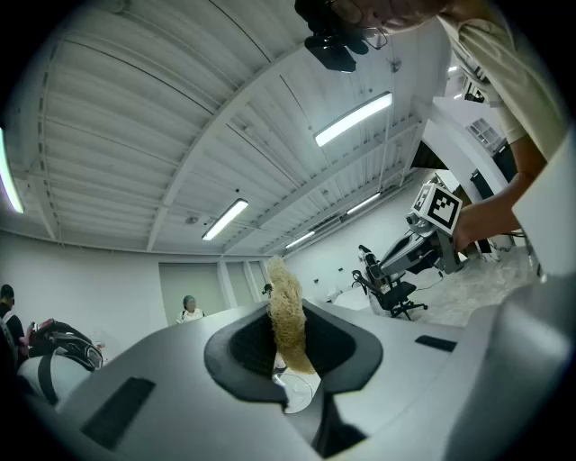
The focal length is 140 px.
Input: How far is pixel (217, 225) to pixel (207, 259) (metres)? Reply in plain English.
Output: A straight line from pixel (217, 225) to pixel (207, 259) would be 1.77 m long.
Input: what depth is pixel (207, 259) at
(in metres) Reply in plain English.
Output: From the viewpoint of this photo, pixel (207, 259) is 3.28 m away.
Input: i need the depth for pixel (217, 225)
(in metres) Reply in plain English.
Output: Measured from the camera, pixel (217, 225) is 2.08 m away.
Input: What's the camera depth reading for pixel (189, 148) (metres)? Reply in plain English.
Output: Pixel (189, 148) is at a depth of 1.14 m.
Input: In three-dimensional space, how far apart are pixel (189, 148) and pixel (224, 178) (metres)? Reply in plain English.
Output: As the crow flies, pixel (189, 148) to pixel (224, 178) is 0.65 m.
Input: Compute the depth of pixel (312, 210) in camera coordinates. (in metres) Reply in plain English.
Output: From the viewpoint of this photo, pixel (312, 210) is 3.70 m away.
Input: If I'm looking through this camera, how far away is pixel (236, 122) (metres)? Reply in plain English.
Output: In camera coordinates, pixel (236, 122) has a depth of 1.15 m.
Input: Looking at this photo, what's the depth of pixel (224, 178) (metres)? Reply in plain English.
Output: The camera sees pixel (224, 178) at a depth of 1.75 m.
